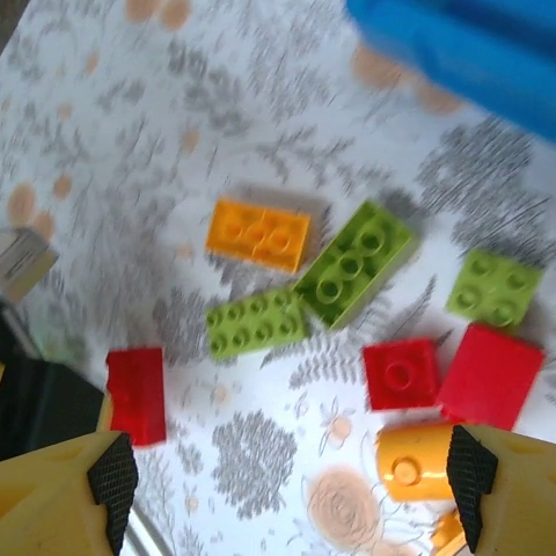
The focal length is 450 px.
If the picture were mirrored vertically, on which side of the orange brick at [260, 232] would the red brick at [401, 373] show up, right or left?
Right.
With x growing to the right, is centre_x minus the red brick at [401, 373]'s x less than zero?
Yes.
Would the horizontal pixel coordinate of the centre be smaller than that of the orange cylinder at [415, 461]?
Yes.
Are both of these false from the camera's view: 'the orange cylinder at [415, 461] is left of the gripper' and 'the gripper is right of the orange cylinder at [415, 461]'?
Yes.
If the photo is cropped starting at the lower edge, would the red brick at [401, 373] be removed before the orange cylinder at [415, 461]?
No.
